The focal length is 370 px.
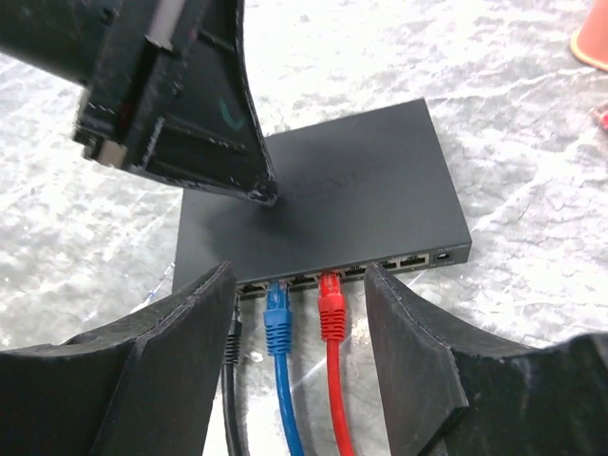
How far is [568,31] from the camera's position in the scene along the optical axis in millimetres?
256

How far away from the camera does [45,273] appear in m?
0.271

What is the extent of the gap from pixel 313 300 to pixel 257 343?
3.8 centimetres

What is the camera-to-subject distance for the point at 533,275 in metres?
0.186

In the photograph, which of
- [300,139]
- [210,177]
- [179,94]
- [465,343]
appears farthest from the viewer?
[300,139]

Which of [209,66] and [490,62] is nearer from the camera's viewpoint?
[209,66]

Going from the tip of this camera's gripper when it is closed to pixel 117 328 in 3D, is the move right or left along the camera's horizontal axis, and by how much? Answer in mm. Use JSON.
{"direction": "left", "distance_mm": 38}

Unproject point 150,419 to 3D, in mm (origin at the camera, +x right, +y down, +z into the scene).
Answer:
(-33, 40, 76)

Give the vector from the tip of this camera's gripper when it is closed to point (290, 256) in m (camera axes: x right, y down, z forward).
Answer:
(-0.006, -0.003, 0.048)

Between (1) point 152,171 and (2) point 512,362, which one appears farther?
(1) point 152,171

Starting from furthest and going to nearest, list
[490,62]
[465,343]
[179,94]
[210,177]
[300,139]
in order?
[490,62] > [300,139] > [210,177] > [179,94] > [465,343]

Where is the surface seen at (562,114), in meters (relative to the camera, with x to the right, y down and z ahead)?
(0.154, -0.068, 0.226)

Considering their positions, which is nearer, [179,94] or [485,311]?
[179,94]

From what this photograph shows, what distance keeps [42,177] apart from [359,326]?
31.0 centimetres

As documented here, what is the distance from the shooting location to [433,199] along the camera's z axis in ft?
0.631

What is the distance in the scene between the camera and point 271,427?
0.599 feet

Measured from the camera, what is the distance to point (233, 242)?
8.30 inches

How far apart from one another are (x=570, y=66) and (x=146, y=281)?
1.020ft

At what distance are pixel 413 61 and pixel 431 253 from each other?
16.8 cm

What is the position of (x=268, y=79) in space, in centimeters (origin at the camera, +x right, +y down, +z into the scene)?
(-3.6, -12.3, 31.3)

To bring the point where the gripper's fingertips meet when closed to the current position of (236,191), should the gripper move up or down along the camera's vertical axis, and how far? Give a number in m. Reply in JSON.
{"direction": "up", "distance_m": 0.036}

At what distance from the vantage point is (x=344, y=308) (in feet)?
0.616

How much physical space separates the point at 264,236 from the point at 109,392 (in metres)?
0.149

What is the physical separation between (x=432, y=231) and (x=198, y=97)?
4.93 inches

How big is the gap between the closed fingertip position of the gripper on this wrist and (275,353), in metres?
0.059

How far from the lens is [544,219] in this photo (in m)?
0.198

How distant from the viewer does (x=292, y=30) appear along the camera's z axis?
1.110 feet
